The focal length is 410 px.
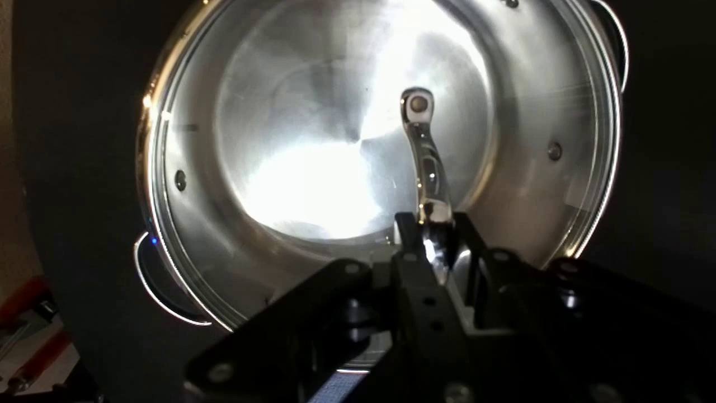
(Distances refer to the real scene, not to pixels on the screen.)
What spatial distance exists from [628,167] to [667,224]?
90mm

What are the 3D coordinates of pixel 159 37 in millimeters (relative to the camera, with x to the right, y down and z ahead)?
(-139, -115, 284)

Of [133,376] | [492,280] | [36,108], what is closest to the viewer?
[492,280]

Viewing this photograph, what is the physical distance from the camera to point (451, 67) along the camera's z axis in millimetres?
298

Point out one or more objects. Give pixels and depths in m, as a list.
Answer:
- shiny arched handle (428, 168): 0.170 m

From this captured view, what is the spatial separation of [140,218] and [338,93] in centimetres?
18.5

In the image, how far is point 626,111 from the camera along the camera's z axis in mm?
370

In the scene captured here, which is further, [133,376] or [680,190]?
[680,190]

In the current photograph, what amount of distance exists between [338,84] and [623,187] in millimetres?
297

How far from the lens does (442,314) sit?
94 mm

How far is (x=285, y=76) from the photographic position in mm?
294

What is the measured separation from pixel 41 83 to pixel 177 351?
0.24 meters

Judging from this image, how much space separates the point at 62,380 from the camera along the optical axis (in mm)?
437

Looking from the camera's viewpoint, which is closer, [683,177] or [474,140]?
[474,140]

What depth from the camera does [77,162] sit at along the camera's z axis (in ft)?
0.99

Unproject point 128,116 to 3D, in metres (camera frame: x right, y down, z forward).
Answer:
(-0.168, -0.063, 0.298)

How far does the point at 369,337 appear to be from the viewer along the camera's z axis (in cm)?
12.6

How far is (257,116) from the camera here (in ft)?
0.97
